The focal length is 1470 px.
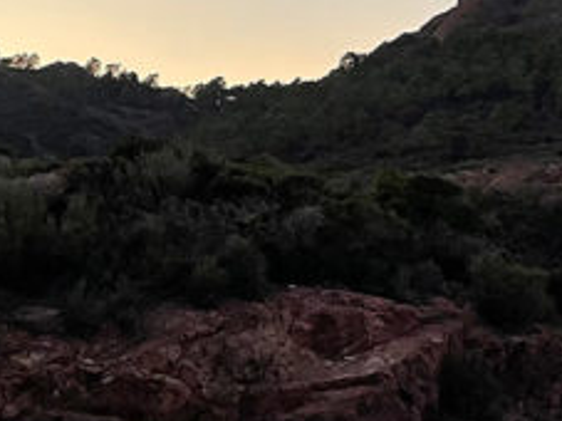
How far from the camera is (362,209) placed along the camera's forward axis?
82.9 feet

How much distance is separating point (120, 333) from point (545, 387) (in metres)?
7.01

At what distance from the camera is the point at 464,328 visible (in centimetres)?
2207

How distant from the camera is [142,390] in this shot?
18.8 metres

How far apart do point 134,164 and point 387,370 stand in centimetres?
751

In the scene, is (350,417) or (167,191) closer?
(350,417)

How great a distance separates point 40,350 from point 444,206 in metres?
13.2

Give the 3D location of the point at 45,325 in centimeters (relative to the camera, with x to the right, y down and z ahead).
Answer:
(-296, 147, 1964)

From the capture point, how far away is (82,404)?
18482 mm

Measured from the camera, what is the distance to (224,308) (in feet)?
68.7

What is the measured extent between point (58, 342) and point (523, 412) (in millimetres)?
7151

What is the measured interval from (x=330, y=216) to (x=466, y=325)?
3.25 m

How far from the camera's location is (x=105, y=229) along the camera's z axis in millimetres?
22348

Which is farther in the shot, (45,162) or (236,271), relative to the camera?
(45,162)

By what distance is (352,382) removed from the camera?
64.8 ft

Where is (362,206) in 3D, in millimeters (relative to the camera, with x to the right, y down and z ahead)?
(1412, -59, 25471)

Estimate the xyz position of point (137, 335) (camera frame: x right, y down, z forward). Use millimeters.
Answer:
(-1834, 1629, 19844)

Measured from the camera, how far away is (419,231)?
85.7ft

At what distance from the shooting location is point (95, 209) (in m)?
22.9

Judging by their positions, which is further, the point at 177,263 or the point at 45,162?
the point at 45,162

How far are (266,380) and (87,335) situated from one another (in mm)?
2350
